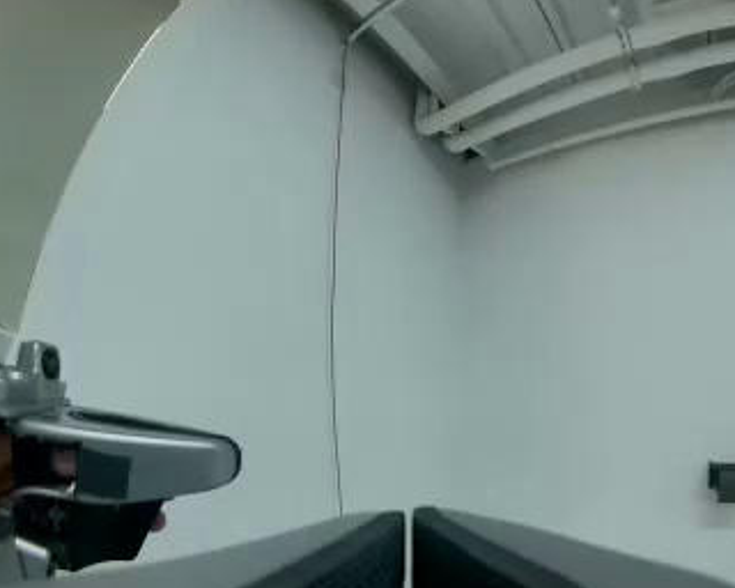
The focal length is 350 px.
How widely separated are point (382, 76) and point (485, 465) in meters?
1.745

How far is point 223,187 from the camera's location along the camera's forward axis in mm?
883

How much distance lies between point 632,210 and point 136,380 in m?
1.717

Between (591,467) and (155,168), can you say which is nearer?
(155,168)

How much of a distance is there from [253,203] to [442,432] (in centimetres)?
112.7

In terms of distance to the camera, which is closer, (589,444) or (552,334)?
(589,444)

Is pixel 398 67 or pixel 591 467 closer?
pixel 591 467

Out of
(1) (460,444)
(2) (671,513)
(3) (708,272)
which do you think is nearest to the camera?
(2) (671,513)

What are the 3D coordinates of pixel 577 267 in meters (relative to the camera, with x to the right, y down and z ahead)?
(0.852, -0.126, 1.268)

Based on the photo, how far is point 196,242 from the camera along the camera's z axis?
2.665 feet

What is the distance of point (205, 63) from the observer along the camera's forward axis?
34.71 inches

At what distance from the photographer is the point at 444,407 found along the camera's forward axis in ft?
4.595

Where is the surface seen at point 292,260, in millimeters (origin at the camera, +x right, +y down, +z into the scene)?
(-215, -97, 998)

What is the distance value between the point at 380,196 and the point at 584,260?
2.827 ft

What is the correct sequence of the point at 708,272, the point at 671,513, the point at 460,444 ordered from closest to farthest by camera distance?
the point at 671,513 < the point at 708,272 < the point at 460,444

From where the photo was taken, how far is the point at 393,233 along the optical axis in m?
1.333

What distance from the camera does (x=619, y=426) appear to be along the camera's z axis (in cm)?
98.0

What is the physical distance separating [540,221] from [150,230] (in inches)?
57.62

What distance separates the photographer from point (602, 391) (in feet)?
3.474

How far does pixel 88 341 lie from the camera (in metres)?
0.611

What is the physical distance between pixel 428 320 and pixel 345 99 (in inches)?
36.42

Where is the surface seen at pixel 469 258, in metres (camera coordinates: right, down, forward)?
(0.498, -0.182, 1.657)

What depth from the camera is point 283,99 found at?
1059mm
